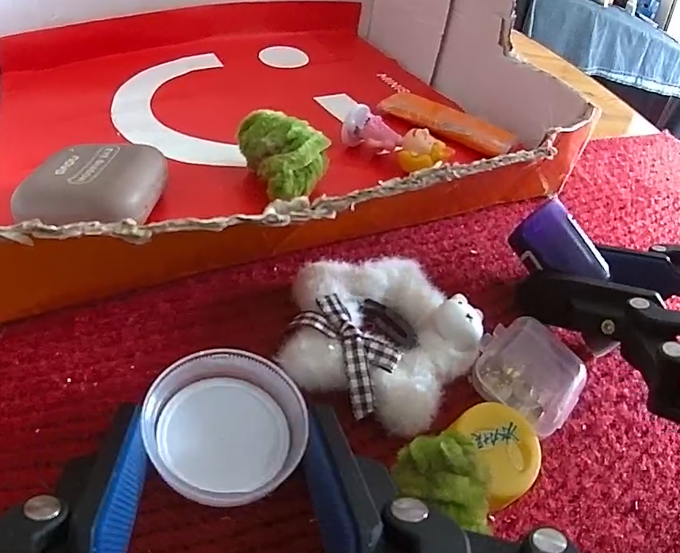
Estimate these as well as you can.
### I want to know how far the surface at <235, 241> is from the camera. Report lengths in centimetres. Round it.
Maybe 14 cm.

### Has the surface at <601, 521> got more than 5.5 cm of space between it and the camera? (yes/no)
yes

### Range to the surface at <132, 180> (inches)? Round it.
It's 6 in away.

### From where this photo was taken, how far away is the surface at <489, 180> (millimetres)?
The camera is 182 mm from the surface at <489, 180>.

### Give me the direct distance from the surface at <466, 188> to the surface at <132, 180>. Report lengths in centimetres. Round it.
It's about 12 cm.

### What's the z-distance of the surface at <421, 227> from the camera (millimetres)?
Somewhere near 201 mm.

